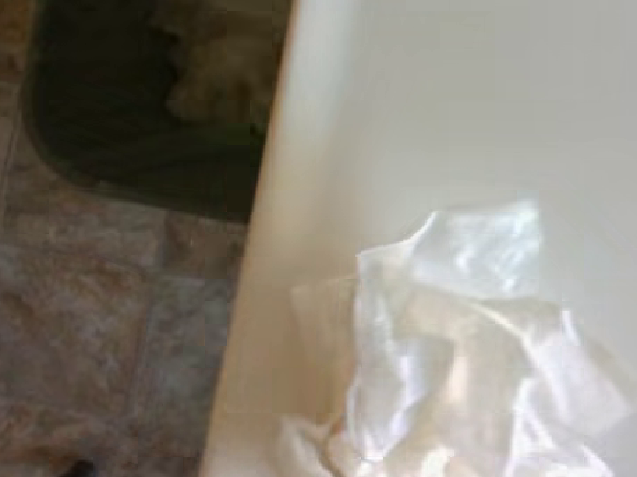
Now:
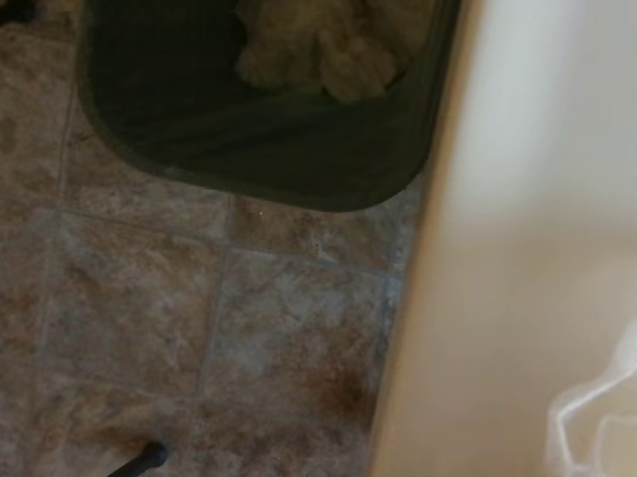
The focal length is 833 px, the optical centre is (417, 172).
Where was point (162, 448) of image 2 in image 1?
[90, 467]
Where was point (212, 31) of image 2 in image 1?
[147, 70]
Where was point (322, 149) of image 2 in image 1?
[242, 173]
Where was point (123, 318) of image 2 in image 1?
[56, 342]
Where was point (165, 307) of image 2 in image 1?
[96, 331]
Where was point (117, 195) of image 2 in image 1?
[53, 225]
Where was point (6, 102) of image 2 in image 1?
out of view
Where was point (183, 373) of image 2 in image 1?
[112, 393]
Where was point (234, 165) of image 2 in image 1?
[162, 184]
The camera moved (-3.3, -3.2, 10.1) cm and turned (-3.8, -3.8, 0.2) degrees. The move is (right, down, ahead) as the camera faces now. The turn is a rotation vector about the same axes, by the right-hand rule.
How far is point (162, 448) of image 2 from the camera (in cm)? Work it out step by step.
Match in image 1: (90, 467)
Lens distortion: small
With the camera's turn undone = (90, 467) rotated by (3.8, 3.8, -0.2) degrees = (159, 401)
Disparity in y = 401 - 448 = -47 px
Pixels from centre = 401 - 172 = 229 px
Depth = (focal length * move down - pixels from centre * move ahead) / disparity = (833 * (-3.2) - 229 * 10.1) / (-47) = (-2665.6 - 2312.9) / (-47) = -4978.5 / (-47) = 105.9 cm
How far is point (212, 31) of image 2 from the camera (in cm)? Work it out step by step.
Match in image 1: (147, 70)
Lens distortion: small
With the camera's turn undone = (147, 70) rotated by (3.8, 3.8, -0.2) degrees = (204, 17)
Disparity in y = 17 - 31 = -14 px
Pixels from centre = 17 - 172 = -155 px
Depth = (focal length * move down - pixels from centre * move ahead) / disparity = (833 * (-3.2) - (-155) * 10.1) / (-14) = (-2665.6 - (-1565.5)) / (-14) = -1100.1 / (-14) = 78.6 cm
